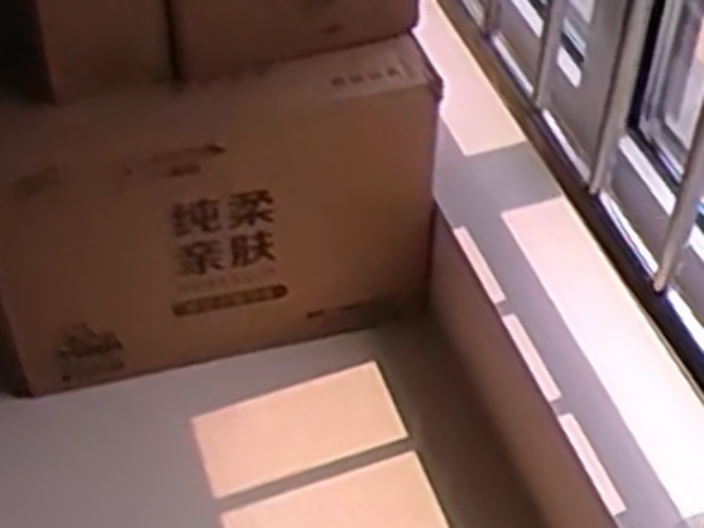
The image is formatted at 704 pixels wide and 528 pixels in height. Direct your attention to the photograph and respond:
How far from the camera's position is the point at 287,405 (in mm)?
1290

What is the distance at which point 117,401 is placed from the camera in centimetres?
133.5

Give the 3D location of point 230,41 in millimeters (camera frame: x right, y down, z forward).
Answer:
(-113, -207, 1170)

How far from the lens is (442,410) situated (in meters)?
1.470

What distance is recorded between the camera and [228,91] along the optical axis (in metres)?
1.111

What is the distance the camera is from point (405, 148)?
119.1 centimetres

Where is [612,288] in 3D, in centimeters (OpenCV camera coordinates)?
(28.3, 2.7, 135.5)

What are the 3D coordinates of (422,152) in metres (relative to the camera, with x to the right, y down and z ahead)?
(0.067, -0.107, 1.199)

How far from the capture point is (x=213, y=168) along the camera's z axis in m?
1.153

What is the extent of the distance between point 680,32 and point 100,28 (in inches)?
22.20

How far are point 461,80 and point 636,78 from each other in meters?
0.272

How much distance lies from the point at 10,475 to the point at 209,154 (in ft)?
1.443

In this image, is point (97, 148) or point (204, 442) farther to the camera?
point (204, 442)

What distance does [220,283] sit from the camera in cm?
128.1

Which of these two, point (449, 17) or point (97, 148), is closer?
point (97, 148)

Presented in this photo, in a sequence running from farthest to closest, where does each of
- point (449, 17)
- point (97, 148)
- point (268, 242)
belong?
point (449, 17), point (268, 242), point (97, 148)

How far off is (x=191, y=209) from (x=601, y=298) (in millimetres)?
465

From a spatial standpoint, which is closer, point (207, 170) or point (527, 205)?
point (207, 170)

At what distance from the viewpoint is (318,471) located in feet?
4.075

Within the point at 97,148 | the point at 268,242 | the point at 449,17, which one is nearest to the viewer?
the point at 97,148

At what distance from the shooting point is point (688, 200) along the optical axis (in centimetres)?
95.4

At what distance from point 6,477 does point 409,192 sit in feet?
1.714

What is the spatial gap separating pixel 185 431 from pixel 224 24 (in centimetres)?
41.4
